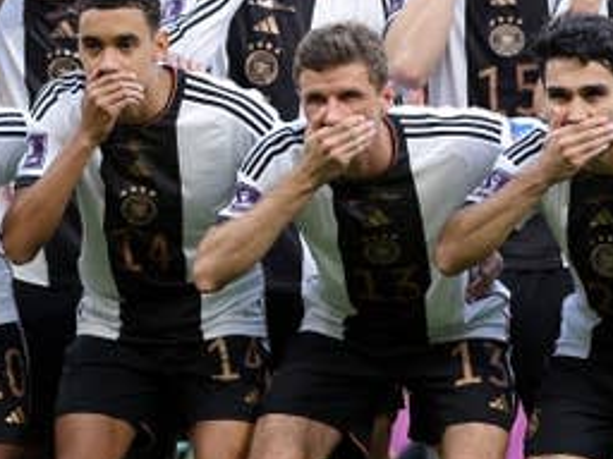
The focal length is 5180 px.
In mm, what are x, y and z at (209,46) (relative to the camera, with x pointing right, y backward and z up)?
(-289, -15456, 546)

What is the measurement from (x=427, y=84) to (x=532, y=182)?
230 centimetres

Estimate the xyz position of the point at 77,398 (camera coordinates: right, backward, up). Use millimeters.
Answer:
(-649, -14688, -479)

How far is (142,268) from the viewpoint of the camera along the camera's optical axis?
1476 cm

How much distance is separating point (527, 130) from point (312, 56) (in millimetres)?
860

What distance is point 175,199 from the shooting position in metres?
14.6

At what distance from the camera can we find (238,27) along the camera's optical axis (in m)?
15.5

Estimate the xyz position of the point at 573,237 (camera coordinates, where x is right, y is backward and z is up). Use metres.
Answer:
(0.73, -14.11, -0.02)

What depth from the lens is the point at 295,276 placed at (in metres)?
15.2

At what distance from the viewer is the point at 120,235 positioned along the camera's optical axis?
579 inches

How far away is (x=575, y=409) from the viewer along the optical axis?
14098mm

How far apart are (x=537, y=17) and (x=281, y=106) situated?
2.66ft

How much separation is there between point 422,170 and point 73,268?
175 cm

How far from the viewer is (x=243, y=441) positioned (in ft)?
47.8

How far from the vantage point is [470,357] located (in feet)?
47.5

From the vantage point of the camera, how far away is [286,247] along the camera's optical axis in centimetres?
1525
